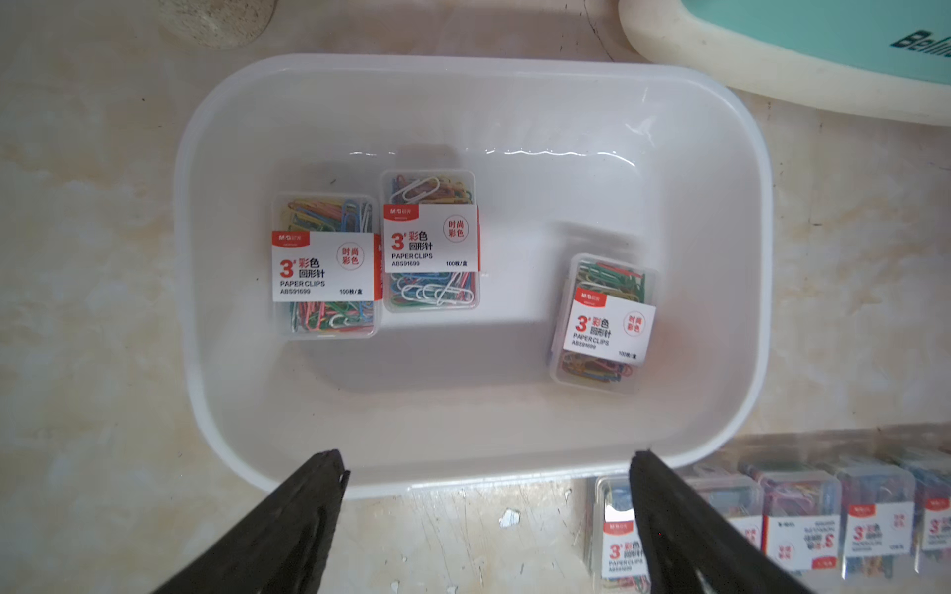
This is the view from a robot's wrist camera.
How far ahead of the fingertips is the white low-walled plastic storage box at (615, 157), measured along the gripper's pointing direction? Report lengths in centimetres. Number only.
14.5

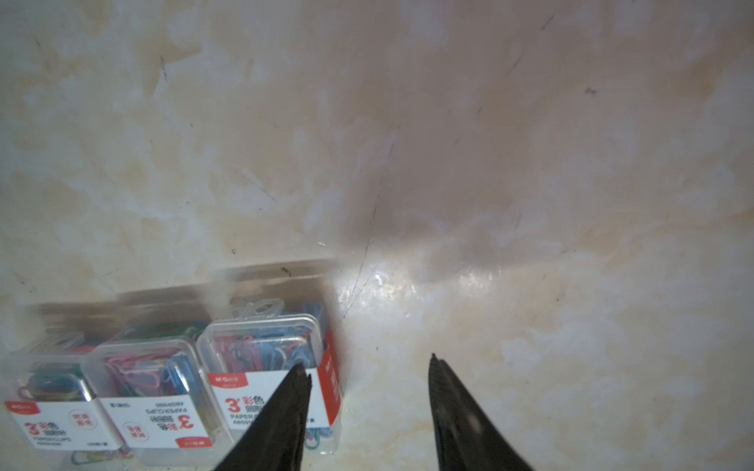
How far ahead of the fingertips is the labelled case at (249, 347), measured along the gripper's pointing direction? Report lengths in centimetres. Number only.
1.6

